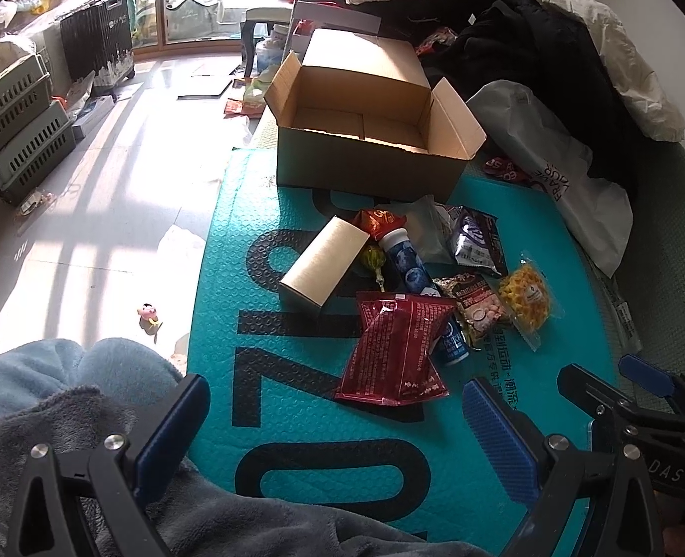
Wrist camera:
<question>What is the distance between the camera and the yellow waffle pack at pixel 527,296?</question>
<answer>317 millimetres</answer>
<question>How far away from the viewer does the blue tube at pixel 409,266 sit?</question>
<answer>299 millimetres</answer>
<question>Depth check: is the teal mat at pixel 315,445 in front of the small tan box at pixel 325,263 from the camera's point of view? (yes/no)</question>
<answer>yes</answer>
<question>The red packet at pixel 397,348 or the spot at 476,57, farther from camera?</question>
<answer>the spot at 476,57</answer>
